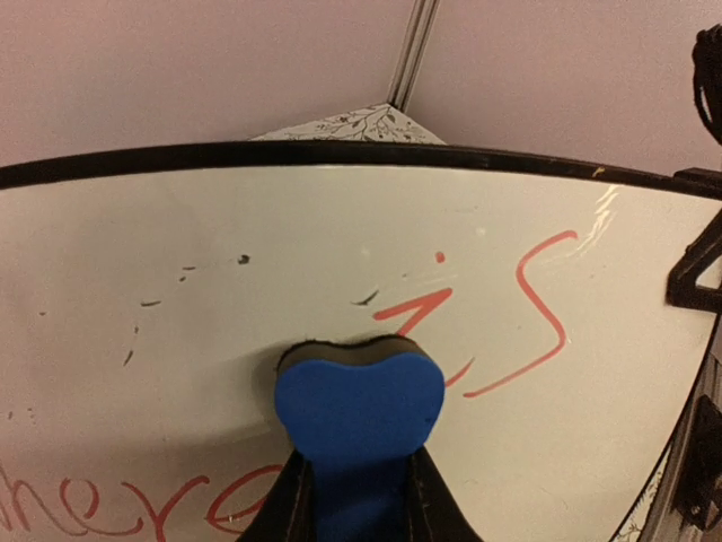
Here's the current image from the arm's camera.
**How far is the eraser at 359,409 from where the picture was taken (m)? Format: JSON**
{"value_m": 0.080}

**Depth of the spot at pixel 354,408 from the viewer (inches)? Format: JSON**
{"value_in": 3.2}

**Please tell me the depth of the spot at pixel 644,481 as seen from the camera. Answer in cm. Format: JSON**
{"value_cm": 17.0}

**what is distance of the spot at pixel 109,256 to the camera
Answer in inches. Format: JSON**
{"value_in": 3.0}

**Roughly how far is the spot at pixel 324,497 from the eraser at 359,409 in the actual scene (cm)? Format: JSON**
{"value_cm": 2.4}

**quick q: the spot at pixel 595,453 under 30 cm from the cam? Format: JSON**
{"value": true}

